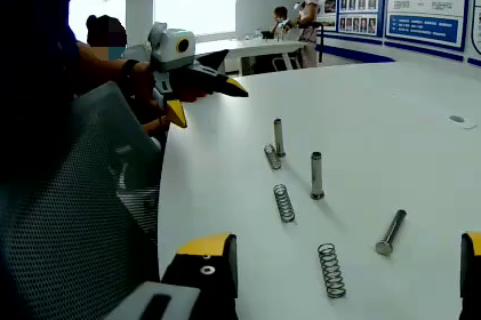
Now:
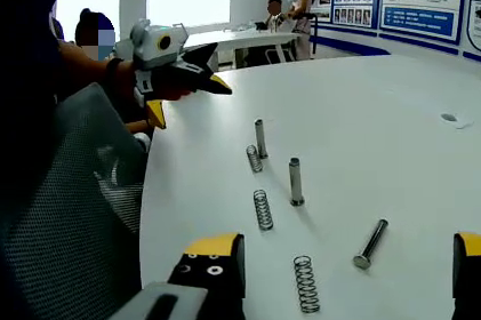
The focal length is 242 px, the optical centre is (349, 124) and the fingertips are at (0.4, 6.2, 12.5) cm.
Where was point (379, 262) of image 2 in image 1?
[399, 249]
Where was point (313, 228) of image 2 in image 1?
[334, 219]
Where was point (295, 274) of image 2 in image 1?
[320, 262]
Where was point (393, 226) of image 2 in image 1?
[409, 217]
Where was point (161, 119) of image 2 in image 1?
[182, 118]
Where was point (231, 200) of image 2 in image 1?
[250, 195]
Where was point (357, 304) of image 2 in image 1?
[380, 289]
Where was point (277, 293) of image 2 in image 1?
[298, 282]
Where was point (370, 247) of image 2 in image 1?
[392, 234]
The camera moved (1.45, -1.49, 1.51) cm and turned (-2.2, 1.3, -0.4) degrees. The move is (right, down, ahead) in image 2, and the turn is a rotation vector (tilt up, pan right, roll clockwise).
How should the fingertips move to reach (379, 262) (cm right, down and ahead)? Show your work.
In image 1: (399, 249)
Lens distortion: too large to triangulate
Depth by eye ~ 19.5 cm
Right of the camera ~ 2.8 cm
Down from the camera ~ 12.7 cm
Offset = (right, down, depth) - fingertips = (2.8, 12.7, 19.5) - (0.4, 6.2, 12.5) = (2.4, 6.5, 7.0) cm
Between the fingers? no
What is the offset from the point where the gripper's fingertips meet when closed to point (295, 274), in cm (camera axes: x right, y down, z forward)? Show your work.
In image 1: (320, 262)
Lens distortion: too large to triangulate
Depth by eye ~ 17.7 cm
Right of the camera ~ -4.7 cm
Down from the camera ~ 13.1 cm
Offset = (right, down, depth) - fingertips = (-4.7, 13.1, 17.7) - (0.4, 6.2, 12.5) = (-5.1, 6.9, 5.2) cm
Between the fingers? no
